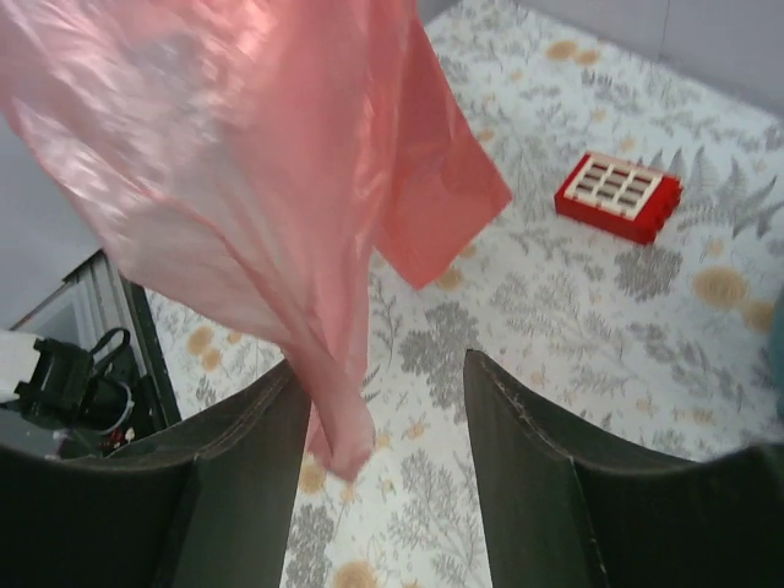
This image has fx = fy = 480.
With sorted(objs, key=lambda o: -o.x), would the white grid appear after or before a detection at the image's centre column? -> before
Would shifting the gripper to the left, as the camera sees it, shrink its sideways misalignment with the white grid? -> no
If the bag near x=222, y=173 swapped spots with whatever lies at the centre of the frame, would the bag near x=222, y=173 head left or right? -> right
